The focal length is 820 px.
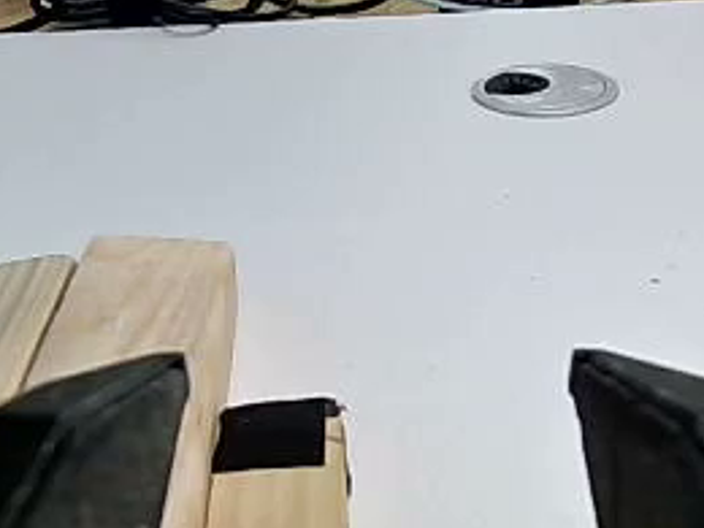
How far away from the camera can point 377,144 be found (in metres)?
0.306

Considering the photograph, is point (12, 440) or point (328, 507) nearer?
point (12, 440)

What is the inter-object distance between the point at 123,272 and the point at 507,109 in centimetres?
18.7

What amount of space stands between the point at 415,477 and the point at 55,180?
0.638 ft

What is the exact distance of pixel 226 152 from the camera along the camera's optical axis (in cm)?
31.0

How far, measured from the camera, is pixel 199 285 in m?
0.187

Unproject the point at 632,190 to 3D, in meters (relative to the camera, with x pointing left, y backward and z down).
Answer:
(-0.089, -0.261, -0.023)

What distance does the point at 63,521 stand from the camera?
0.225 ft

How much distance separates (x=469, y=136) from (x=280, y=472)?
0.635 ft

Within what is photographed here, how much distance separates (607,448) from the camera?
0.091 meters

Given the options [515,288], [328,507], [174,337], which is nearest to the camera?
[328,507]

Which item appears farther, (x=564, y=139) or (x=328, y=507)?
(x=564, y=139)

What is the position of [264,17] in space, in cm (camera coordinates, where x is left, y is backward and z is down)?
(5.0, -48.7, -14.1)

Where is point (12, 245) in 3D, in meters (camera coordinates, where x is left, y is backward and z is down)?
(0.104, -0.257, -0.005)

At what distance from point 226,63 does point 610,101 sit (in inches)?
7.13

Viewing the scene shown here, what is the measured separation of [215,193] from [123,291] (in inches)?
3.86

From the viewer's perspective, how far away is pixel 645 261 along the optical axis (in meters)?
0.223

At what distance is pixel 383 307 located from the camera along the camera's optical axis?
0.701 ft

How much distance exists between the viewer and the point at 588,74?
35.5cm

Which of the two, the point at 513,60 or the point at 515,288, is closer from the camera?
the point at 515,288

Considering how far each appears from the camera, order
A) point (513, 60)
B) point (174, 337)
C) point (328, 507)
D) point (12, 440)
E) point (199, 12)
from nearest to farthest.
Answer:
1. point (12, 440)
2. point (328, 507)
3. point (174, 337)
4. point (513, 60)
5. point (199, 12)

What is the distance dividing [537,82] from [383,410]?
21.4 centimetres

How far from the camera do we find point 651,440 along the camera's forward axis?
2.92 inches
